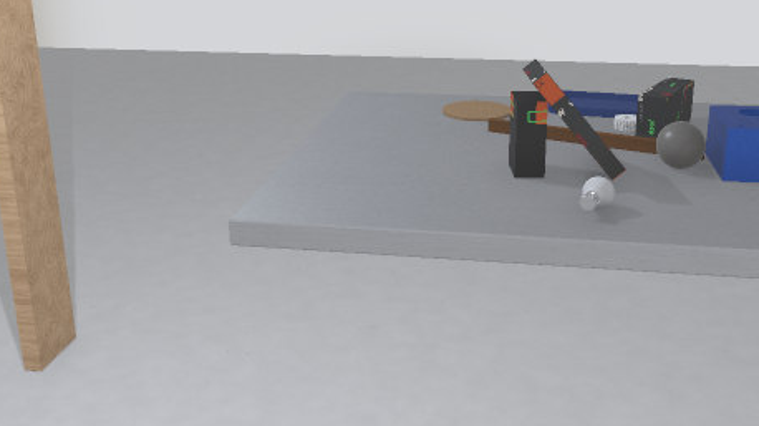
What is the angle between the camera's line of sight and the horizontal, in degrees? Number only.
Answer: 22
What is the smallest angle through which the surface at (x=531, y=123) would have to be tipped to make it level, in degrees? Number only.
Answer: 90
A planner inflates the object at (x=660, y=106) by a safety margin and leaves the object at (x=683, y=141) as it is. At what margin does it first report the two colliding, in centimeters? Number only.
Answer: 7.7
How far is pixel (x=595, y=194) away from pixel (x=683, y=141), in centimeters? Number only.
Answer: 18.1
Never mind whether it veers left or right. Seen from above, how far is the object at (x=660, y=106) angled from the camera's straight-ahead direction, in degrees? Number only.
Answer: 36
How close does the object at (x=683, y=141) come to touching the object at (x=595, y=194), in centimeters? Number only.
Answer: 13.4
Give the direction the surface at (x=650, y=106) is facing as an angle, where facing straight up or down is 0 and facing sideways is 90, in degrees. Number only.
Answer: 90
